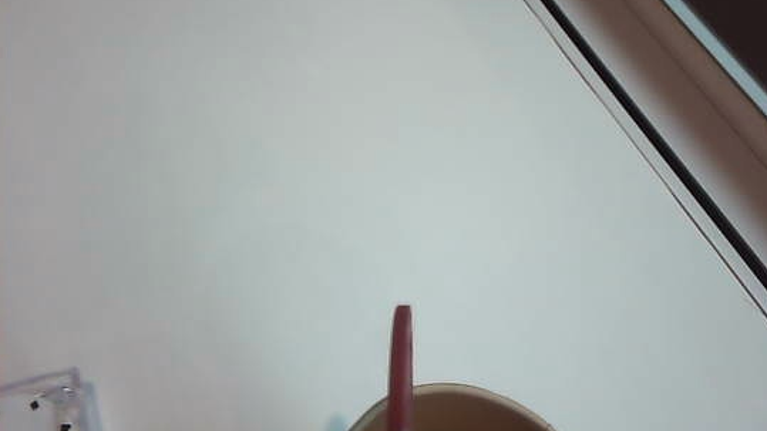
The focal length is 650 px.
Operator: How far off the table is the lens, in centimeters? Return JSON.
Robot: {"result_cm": 25.3}
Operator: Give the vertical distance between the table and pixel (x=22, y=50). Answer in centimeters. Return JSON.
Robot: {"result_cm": 0.0}
